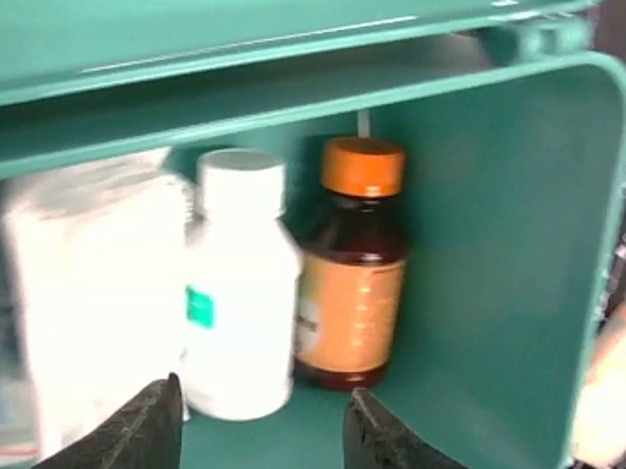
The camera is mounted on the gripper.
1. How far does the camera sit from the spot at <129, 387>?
0.233m
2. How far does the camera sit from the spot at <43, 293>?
0.200m
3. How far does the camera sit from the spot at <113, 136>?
0.128m
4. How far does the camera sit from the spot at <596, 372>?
0.415m
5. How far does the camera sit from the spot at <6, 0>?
0.125m
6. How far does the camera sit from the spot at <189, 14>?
0.137m
